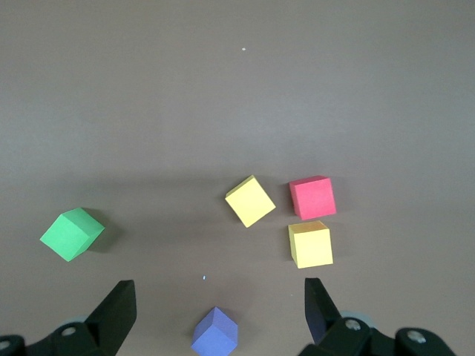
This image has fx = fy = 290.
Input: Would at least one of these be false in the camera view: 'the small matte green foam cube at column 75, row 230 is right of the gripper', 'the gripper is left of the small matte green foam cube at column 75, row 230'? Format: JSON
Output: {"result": "yes"}
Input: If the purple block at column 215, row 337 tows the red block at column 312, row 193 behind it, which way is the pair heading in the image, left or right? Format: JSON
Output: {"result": "left"}
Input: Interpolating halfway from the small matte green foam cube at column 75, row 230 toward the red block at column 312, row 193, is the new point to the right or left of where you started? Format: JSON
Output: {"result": "right"}
